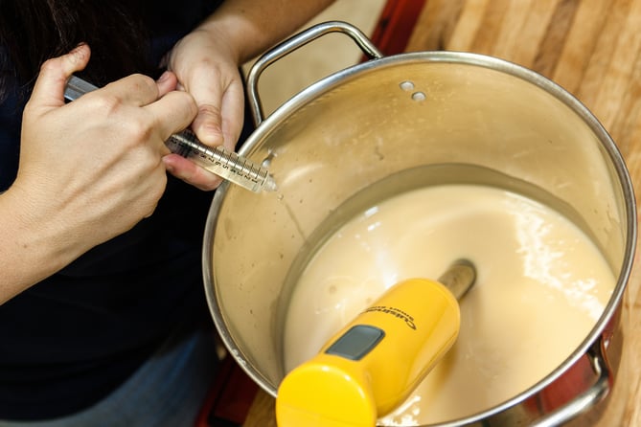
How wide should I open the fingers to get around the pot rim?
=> Roughly 25.1 cm
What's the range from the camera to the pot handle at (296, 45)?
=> Roughly 69.9 cm
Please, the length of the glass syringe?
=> Roughly 14.3 cm
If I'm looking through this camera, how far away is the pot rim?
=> Roughly 69.0 cm
